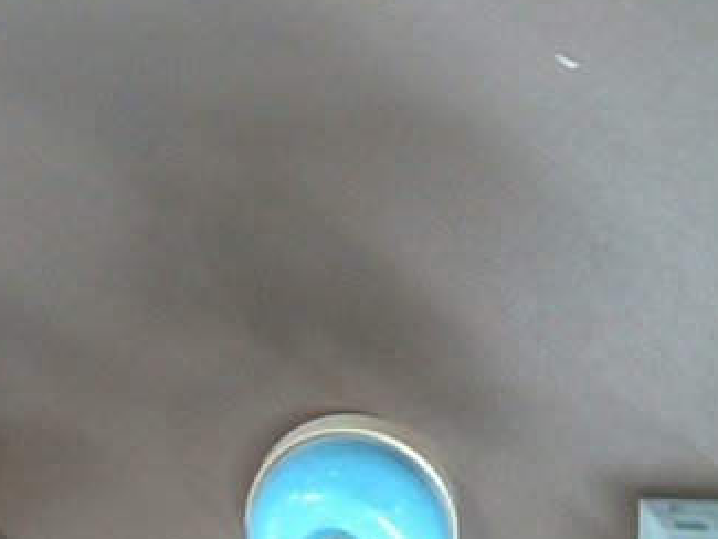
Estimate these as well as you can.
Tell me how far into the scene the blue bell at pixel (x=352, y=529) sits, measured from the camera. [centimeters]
Approximately 22.4 cm.
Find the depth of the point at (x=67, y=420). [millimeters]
Approximately 269 mm.
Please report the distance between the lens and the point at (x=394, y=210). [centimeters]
Approximately 25.1 cm.
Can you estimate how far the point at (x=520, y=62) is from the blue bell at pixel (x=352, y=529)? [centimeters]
Approximately 13.5 cm.
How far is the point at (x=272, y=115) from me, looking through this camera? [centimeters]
Approximately 25.0 cm.
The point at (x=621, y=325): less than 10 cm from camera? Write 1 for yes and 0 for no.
0
